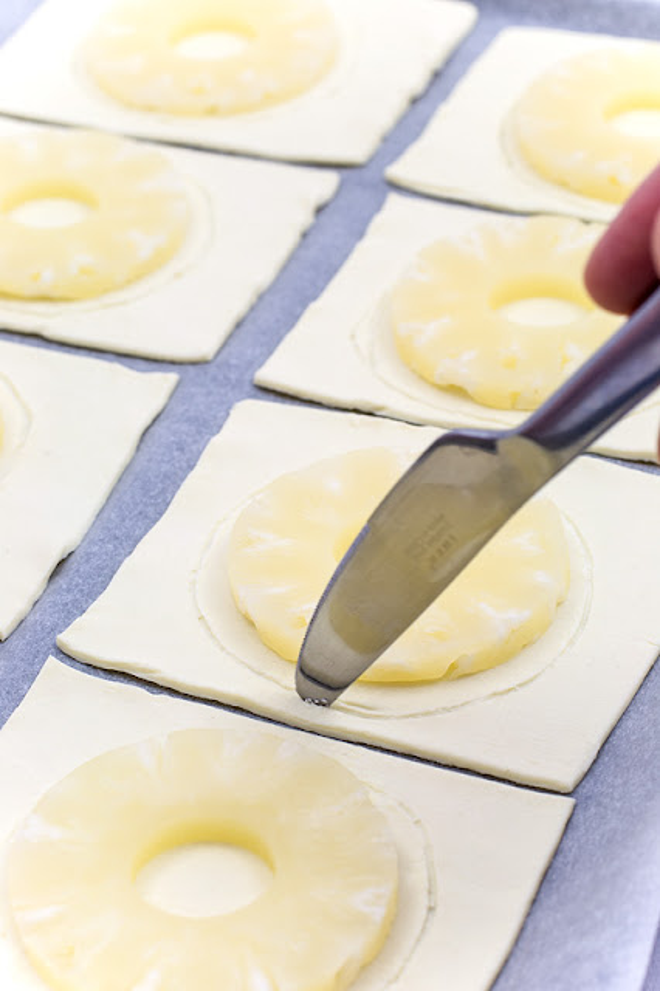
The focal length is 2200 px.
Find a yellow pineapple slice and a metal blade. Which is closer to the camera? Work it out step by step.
Yellow pineapple slice: at (327, 528), depth ≈ 56.3 cm
Metal blade: at (414, 550), depth ≈ 48.7 cm
Depths: 48.7 < 56.3
Answer: metal blade
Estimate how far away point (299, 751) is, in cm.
51.7
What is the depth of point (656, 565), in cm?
57.1
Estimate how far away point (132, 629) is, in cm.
56.0
